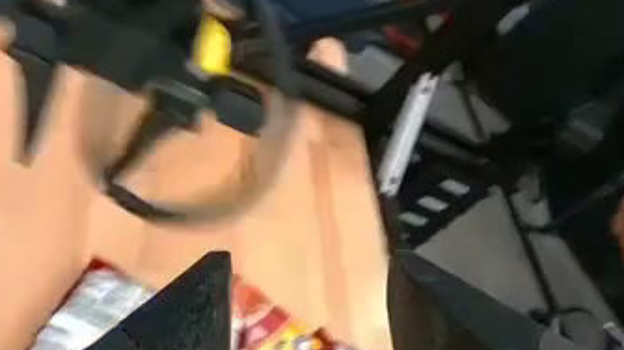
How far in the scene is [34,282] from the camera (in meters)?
0.420

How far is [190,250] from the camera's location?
52.4 cm

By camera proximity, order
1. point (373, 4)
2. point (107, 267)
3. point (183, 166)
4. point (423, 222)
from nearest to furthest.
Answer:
point (107, 267) → point (183, 166) → point (373, 4) → point (423, 222)

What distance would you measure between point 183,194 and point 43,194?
131 millimetres

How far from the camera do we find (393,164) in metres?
0.763

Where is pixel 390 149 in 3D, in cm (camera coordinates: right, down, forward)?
(9.6, -3.2, 77.2)

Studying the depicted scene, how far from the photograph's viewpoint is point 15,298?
40.5 cm

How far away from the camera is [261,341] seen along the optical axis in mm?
460

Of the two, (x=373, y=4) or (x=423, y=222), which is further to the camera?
(x=423, y=222)

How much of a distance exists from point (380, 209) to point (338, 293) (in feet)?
0.540

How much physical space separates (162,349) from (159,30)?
229mm

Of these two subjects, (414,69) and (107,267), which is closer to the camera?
(107,267)

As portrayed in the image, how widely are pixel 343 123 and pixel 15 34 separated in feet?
1.764

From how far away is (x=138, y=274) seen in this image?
1.568ft

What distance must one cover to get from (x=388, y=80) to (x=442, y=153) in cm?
15.5

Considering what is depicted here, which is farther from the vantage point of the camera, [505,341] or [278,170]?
[278,170]

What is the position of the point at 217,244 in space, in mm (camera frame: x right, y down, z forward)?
(-88, 64, 546)

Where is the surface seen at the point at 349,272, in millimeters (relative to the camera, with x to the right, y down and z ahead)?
(36, 100, 628)

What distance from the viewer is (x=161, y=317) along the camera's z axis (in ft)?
0.249

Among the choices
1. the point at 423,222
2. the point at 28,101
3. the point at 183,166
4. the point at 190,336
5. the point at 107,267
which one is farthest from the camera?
the point at 423,222

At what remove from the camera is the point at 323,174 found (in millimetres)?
711

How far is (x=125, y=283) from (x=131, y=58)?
214 mm

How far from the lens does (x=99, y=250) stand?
0.469 metres
